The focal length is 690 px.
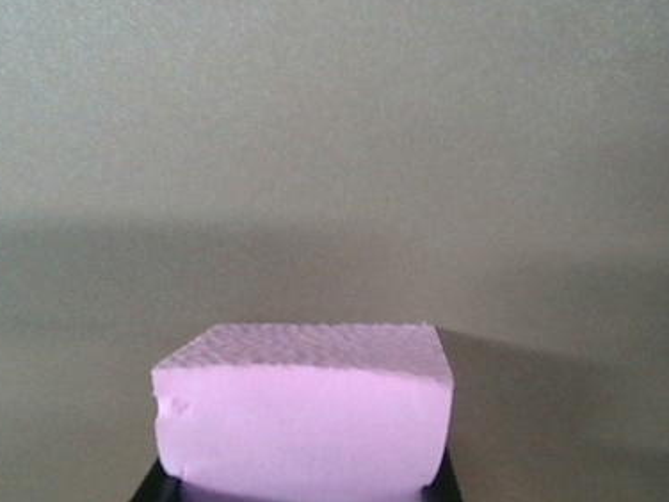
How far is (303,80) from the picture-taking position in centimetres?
18.1

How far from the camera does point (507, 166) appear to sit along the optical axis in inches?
7.01

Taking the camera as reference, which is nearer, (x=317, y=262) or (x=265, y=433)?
(x=265, y=433)

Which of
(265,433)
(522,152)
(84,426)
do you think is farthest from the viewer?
(84,426)

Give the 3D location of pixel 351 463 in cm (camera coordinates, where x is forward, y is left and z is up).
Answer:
(13.1, -0.3, -4.0)

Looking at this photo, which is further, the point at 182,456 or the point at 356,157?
the point at 356,157

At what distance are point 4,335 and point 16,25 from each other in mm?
88

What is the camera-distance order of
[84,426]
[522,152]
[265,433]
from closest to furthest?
[265,433], [522,152], [84,426]

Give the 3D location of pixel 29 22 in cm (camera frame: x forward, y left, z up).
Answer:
(18.8, 8.3, 6.2)

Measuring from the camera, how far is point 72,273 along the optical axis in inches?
7.79

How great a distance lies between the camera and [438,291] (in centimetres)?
18.5

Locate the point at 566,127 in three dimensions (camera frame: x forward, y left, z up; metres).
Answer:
(0.175, -0.059, 0.032)

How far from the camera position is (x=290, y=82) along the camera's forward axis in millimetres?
182

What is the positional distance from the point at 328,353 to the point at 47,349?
0.10 metres

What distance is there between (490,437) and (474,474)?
0.039 feet

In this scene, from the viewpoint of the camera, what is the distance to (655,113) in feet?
0.56

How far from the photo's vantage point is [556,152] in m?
0.18

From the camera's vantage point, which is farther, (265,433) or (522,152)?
(522,152)

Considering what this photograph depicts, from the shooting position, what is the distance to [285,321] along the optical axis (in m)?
0.19

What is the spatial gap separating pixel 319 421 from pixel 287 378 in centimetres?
1.0

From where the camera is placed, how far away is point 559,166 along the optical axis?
176mm

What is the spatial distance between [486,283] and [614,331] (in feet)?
0.12

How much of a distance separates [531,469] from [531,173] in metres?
0.08
